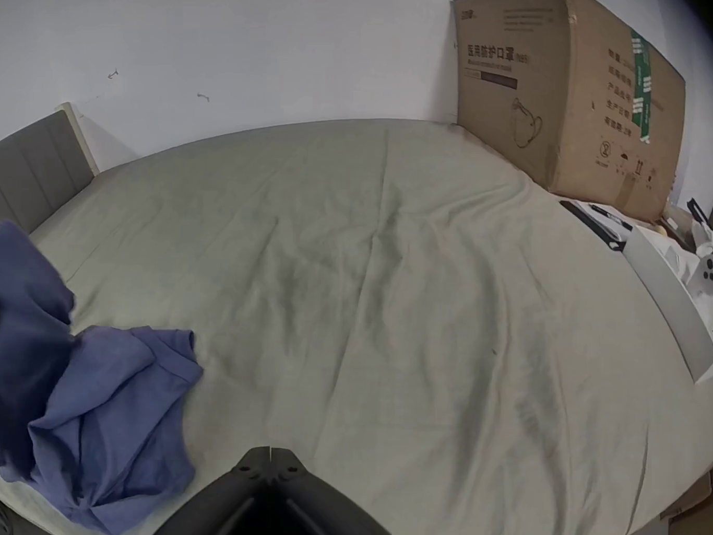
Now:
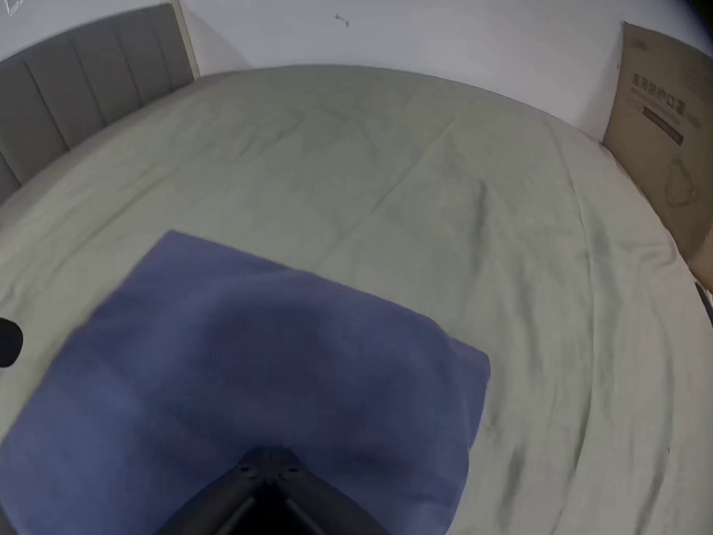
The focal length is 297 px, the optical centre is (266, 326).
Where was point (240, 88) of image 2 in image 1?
[125, 186]
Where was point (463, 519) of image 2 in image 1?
[229, 438]
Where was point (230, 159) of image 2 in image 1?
[108, 258]
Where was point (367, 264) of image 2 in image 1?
[175, 308]
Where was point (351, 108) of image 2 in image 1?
[197, 188]
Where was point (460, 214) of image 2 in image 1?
[248, 252]
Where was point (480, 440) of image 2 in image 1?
[237, 389]
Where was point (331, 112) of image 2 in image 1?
[181, 197]
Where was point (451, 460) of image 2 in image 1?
[211, 402]
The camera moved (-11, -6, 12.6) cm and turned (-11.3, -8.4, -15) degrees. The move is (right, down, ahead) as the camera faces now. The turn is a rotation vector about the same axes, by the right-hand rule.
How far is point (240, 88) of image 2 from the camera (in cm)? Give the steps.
Match in image 1: (125, 186)
Lens distortion: too large to triangulate
Estimated depth ≈ 58.1 cm
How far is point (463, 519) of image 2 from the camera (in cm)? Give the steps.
Match in image 1: (229, 438)
Lens distortion: too large to triangulate
Estimated depth ≈ 10.7 cm
